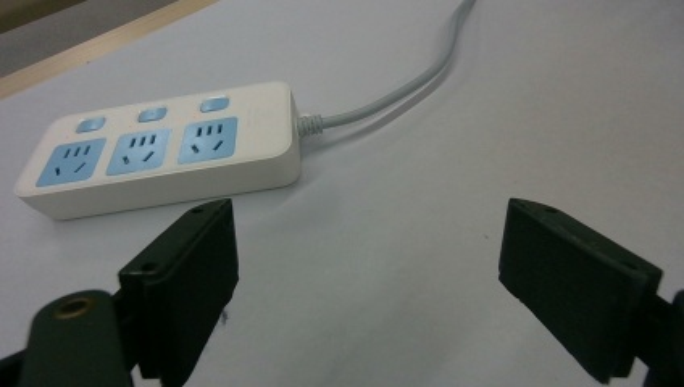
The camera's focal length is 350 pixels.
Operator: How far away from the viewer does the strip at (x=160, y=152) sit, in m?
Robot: I'd estimate 0.206 m.
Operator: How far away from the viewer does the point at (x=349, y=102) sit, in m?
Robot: I'd estimate 0.263 m.
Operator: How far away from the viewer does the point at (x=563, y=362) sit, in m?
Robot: I'd estimate 0.150 m.
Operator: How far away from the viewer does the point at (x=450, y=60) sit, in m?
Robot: I'd estimate 0.285 m.
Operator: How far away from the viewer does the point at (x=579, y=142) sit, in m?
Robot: I'd estimate 0.221 m.
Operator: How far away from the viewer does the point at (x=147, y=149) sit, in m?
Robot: I'd estimate 0.208 m.
